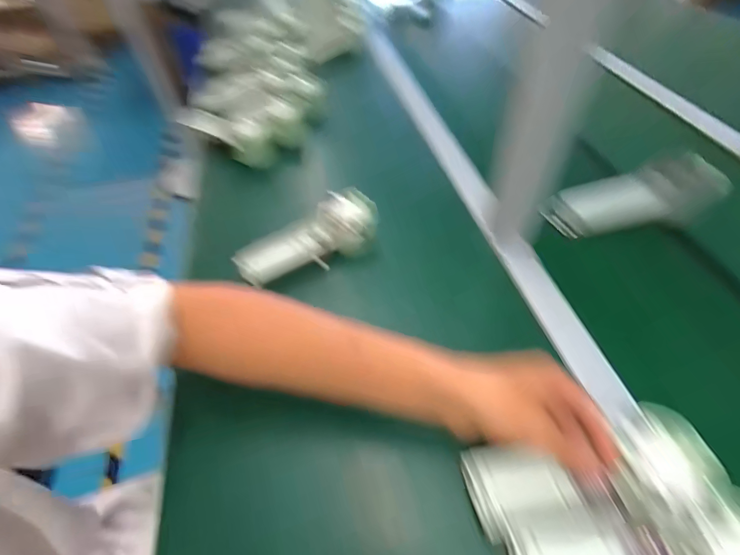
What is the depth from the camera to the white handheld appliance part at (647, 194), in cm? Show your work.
Edge pixels: (558, 230), (724, 173)
Real span across the view: about 22.3 cm
Span in pixels = sqrt((724 - 558)^2 + (230 - 173)^2) = 176 px
Focal length: about 380 px
Distance from the camera = focal length * real span / span in pixels = 380 * 22.3 / 176 = 48.1 cm
